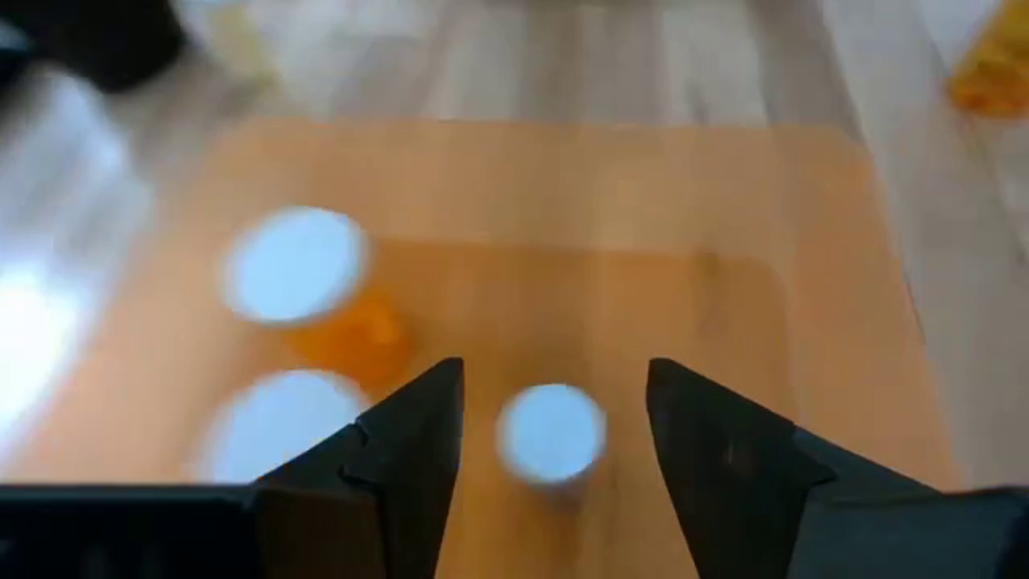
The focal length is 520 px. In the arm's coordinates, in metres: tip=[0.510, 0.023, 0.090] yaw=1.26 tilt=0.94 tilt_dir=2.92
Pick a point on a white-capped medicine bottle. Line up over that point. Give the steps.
White-capped medicine bottle: pixel (552, 433)
Spot straight below the gripper: (572, 436)
Gap right in the image: about -0.005 m
Gap up in the image: about 0.002 m
Image right, in the arm's axes = (cos(yaw), sin(yaw)) = (cos(1.26), sin(1.26)) = (0.306, 0.952)
Image up, in the arm's axes = (-sin(yaw), cos(yaw)) = (-0.952, 0.306)
Move = gap right * image right + gap up * image up = -0.005 * (0.306, 0.952) + 0.002 * (-0.952, 0.306) = (-0.003, -0.004) m
New position = tip + move = (0.510, 0.023) + (-0.003, -0.004) = (0.507, 0.019) m
Length of the move = sqrt((-0.003)^2 + (-0.004)^2) = 0.005 m
Already lined up (within 0.02 m)? 0.005 < 0.02, so yes
